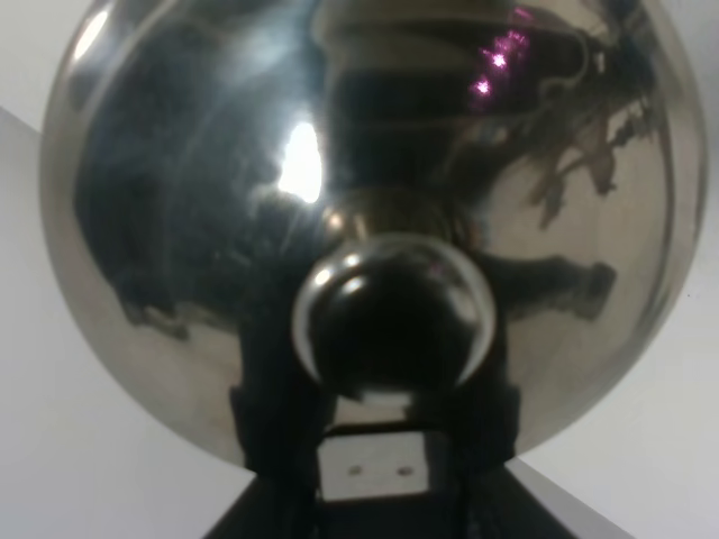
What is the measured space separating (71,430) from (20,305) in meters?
0.09

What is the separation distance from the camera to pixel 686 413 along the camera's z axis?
0.997 ft

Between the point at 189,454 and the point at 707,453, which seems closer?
the point at 707,453

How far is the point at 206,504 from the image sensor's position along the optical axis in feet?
1.44

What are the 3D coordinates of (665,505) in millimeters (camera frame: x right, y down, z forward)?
(173, 134, 387)

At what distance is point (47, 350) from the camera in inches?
17.02

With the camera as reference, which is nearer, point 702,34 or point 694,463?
point 702,34

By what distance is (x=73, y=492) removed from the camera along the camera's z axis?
419 millimetres

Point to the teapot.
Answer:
(371,168)

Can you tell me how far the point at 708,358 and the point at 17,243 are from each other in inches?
15.79

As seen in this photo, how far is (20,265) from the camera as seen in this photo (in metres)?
0.44

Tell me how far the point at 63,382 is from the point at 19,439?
4.0 centimetres

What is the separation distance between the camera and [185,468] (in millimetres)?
441

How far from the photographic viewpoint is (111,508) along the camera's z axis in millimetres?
422

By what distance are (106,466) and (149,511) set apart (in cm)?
3.9

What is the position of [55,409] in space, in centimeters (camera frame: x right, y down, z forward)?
(-18.5, 8.7, 42.4)

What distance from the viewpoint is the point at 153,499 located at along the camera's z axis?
1.404 feet

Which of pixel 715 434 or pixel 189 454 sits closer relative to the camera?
pixel 715 434
